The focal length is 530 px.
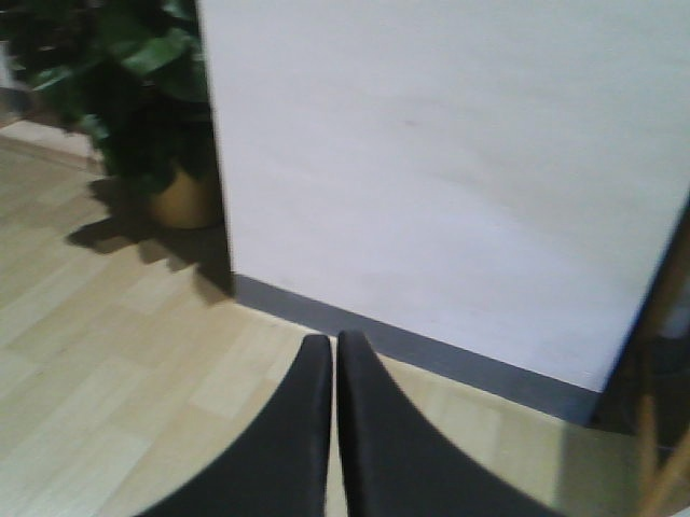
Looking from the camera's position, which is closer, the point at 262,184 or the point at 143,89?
the point at 262,184

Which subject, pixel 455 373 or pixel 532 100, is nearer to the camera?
pixel 532 100

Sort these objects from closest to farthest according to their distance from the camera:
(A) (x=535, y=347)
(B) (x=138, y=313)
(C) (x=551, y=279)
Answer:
(C) (x=551, y=279) < (A) (x=535, y=347) < (B) (x=138, y=313)

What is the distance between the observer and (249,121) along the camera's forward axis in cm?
114.1

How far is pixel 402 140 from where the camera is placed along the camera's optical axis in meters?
1.011

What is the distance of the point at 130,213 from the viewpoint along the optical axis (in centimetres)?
187.6

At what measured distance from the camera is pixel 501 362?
1210mm

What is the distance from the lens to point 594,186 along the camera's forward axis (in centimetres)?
91.0

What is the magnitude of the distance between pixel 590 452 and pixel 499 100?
0.785 m

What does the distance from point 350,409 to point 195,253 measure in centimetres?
165.9

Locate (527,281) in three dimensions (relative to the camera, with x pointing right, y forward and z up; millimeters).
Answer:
(386, 1067, -92)

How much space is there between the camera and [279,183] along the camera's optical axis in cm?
119.9

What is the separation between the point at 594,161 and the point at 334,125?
18.47 inches

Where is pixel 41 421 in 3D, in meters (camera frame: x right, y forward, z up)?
(-0.641, 1.180, -0.409)

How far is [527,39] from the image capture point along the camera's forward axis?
32.74 inches

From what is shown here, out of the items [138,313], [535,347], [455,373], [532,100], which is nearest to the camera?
[532,100]

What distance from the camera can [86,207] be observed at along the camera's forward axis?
1907 millimetres

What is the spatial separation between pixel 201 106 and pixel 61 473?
923 mm

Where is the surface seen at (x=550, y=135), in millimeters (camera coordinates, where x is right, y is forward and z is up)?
(361, 895, 168)

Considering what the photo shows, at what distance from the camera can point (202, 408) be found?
47.86 inches

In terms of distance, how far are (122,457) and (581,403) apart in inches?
38.90

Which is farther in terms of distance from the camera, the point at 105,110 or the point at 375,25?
the point at 105,110

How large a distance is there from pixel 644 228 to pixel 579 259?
0.121 meters
